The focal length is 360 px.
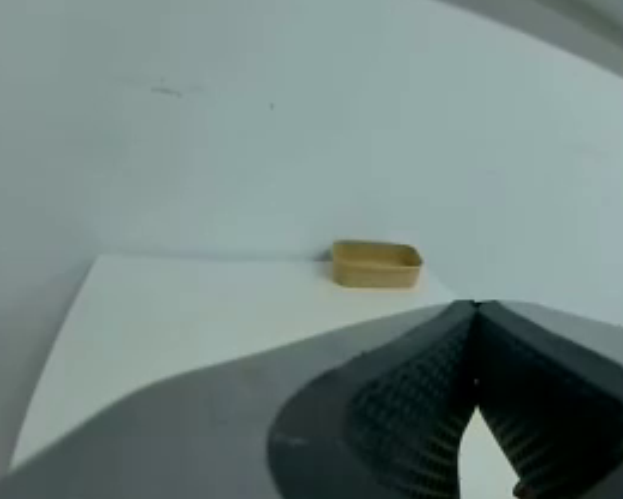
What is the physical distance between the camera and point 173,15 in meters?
0.558

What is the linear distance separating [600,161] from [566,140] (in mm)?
214

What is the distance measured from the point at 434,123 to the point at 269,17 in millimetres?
403

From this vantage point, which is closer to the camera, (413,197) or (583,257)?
(413,197)

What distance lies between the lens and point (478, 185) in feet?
2.660

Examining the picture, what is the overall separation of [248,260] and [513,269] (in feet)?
2.334

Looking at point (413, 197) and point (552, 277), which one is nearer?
point (413, 197)

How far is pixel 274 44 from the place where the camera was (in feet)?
1.981

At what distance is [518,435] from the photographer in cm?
8.7

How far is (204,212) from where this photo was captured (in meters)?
0.704

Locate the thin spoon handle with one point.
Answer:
(525, 495)

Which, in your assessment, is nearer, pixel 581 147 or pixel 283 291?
pixel 283 291

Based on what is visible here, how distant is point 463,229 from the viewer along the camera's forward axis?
0.851 m

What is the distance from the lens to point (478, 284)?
0.931 metres

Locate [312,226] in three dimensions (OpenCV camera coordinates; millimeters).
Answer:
(2, -44, 756)

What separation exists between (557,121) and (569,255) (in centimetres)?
47.9

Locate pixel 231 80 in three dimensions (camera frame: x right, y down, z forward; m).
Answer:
(-0.155, -0.279, 0.618)

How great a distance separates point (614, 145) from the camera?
35.14 inches
